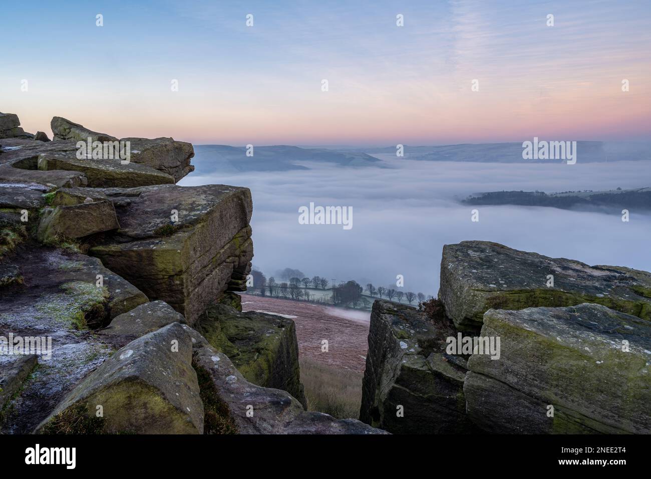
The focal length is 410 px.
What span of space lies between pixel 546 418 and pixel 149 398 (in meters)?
6.17

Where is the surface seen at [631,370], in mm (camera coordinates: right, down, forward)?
(4649, 1980, 6191)

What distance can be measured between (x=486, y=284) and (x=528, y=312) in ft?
6.38

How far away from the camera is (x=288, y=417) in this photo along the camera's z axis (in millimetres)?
5781

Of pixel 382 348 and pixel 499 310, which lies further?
pixel 382 348

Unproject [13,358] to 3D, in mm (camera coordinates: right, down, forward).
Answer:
(-4213, 1607, 5512)

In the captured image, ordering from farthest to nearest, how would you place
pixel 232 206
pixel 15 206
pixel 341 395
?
pixel 341 395 > pixel 232 206 > pixel 15 206

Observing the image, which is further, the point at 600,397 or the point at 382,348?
the point at 382,348

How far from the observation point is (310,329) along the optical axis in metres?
47.7

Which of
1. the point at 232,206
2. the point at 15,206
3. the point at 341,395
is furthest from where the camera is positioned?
the point at 341,395

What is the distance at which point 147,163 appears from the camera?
703 inches

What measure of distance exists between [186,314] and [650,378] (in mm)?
9476

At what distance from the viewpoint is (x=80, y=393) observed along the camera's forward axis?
4.46 metres

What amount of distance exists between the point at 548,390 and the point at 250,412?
4.82 m

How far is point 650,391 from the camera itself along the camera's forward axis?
19.8ft

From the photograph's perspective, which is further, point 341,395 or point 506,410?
point 341,395

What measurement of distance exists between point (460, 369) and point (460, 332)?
38.6 inches

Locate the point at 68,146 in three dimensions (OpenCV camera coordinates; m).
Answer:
(-10.82, -3.91, 17.16)

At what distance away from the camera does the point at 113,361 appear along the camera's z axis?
4.91m

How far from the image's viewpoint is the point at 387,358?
11266 mm

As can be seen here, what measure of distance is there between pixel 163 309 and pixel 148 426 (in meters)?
3.96

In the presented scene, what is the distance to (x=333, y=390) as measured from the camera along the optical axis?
818 inches

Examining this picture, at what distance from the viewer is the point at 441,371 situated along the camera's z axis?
933cm
